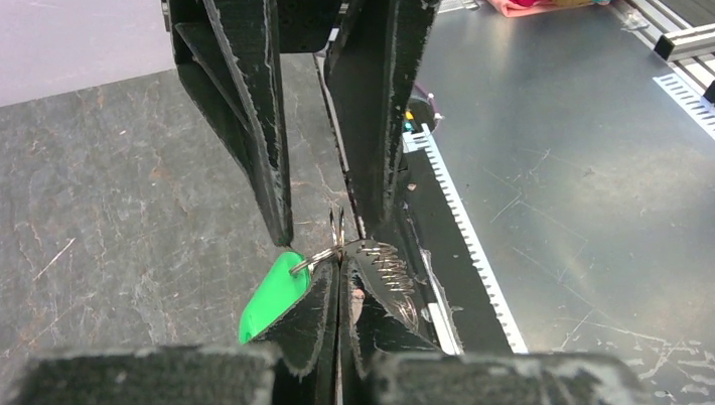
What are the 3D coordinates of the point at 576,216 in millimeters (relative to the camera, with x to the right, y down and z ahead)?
(255, 16, 513)

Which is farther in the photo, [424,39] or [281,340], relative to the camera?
[424,39]

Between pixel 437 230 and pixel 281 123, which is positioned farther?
pixel 437 230

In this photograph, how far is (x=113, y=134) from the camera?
0.69 m

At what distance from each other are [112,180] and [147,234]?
130mm

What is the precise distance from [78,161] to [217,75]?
64.1 cm

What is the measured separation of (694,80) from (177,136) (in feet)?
2.51

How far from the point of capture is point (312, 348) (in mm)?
76

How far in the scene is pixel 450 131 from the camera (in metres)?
0.62

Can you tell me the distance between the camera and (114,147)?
66.5cm

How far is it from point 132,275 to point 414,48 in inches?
19.79

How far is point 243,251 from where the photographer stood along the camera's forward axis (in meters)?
0.53

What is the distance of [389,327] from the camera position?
88 mm

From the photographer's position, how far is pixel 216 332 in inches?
18.32

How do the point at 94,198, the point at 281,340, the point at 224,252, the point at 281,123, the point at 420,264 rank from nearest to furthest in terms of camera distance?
1. the point at 281,340
2. the point at 281,123
3. the point at 420,264
4. the point at 224,252
5. the point at 94,198

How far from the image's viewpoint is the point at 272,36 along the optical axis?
0.388 ft

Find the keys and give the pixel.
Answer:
[276, 293]

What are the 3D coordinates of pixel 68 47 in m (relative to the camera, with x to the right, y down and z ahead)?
(-0.509, -0.272, 0.752)
